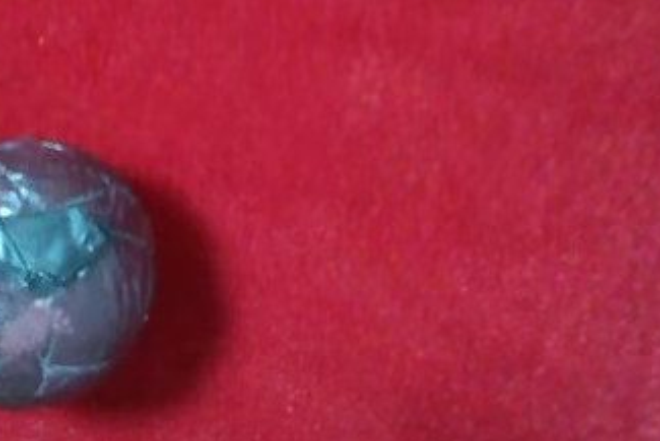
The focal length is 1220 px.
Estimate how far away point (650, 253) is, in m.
0.298
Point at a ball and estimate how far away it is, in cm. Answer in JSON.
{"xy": [19, 271], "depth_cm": 25.1}
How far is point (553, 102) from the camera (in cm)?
30.1
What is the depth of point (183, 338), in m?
0.301
